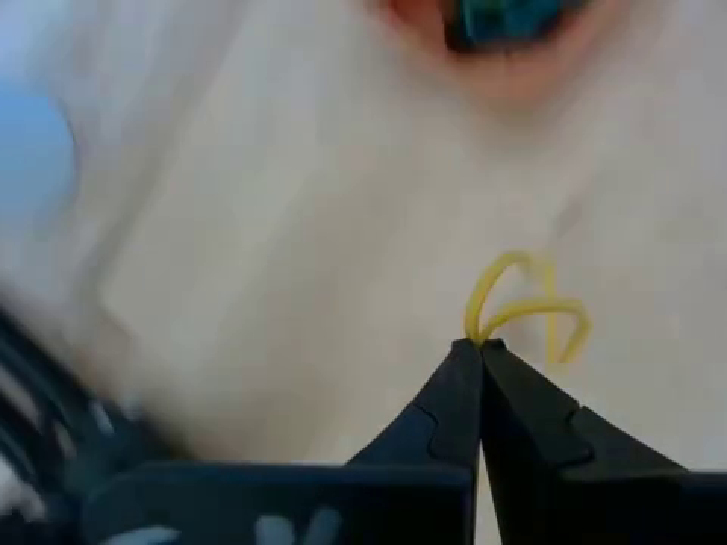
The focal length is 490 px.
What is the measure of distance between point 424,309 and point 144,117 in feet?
0.766

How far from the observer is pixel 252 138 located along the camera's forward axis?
321 millimetres

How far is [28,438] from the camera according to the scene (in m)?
0.349

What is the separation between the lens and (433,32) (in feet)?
0.894

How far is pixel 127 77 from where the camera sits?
35.5cm

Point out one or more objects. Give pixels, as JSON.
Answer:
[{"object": "yellow rubber band", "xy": [527, 309]}]

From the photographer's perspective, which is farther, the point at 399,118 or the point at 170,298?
the point at 170,298

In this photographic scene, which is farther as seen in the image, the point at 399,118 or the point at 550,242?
the point at 399,118

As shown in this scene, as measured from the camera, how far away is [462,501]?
0.115ft

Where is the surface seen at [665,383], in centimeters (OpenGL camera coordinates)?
(15.6, -5.7, -23.6)

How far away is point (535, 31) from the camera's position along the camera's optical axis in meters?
0.243

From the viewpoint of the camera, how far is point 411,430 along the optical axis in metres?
0.065

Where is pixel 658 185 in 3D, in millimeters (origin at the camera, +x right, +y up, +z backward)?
(151, 45, -236)

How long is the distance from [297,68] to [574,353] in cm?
23.5

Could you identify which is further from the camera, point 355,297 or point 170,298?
point 170,298

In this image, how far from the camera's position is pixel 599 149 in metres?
0.246

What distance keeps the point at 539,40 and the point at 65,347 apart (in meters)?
0.377

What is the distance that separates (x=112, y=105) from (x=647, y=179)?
0.348 meters
